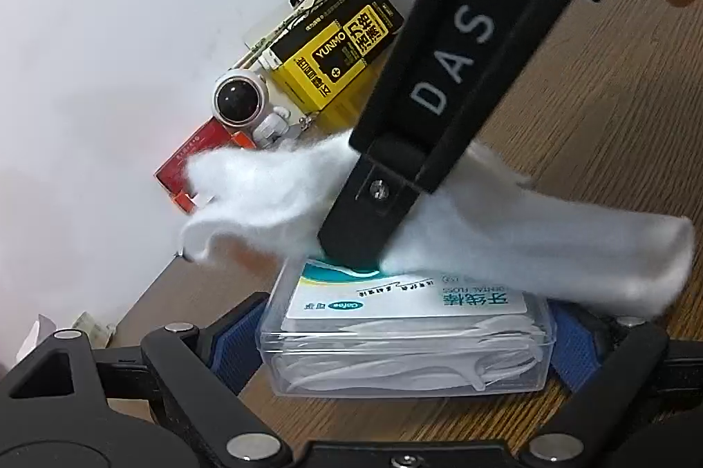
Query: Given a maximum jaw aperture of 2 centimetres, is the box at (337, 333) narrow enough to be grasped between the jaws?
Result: no
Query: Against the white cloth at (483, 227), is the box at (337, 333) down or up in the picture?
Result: down
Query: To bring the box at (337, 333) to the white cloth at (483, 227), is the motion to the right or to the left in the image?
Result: right
